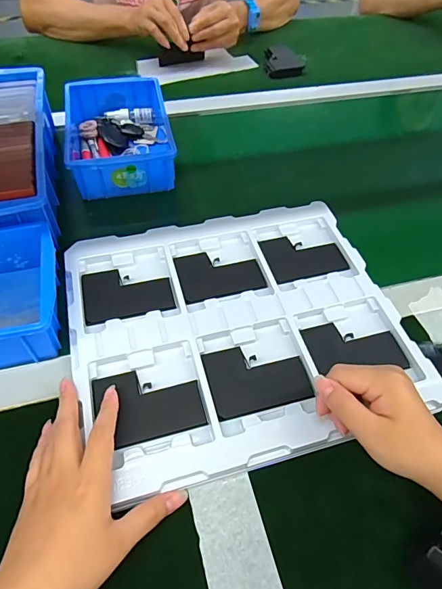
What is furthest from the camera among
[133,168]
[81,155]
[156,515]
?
[81,155]

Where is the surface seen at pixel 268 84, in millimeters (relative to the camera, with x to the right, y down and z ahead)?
(89, -396, 775)

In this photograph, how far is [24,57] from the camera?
0.799 metres

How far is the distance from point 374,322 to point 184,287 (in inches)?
7.99

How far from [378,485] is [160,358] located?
0.219 meters

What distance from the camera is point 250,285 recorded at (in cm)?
45.1

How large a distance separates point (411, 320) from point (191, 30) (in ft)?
2.125

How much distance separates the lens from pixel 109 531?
29.1cm

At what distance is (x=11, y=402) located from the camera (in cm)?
38.3

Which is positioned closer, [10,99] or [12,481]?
[12,481]

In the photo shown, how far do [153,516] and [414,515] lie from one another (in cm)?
20.5

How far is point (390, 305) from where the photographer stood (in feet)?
1.423

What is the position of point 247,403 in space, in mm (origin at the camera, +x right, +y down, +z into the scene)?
(24, 97, 373)

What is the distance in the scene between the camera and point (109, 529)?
0.292 meters

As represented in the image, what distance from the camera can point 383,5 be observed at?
101.9 centimetres

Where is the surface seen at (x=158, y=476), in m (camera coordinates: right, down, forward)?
(-0.049, 0.142, 0.329)

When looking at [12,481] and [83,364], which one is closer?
[12,481]

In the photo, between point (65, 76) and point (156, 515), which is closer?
point (156, 515)

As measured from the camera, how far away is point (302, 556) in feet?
1.029

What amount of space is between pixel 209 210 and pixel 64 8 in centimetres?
57.1

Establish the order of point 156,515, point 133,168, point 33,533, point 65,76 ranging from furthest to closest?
point 65,76, point 133,168, point 156,515, point 33,533

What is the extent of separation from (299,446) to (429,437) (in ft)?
0.332

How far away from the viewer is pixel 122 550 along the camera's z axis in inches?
11.48
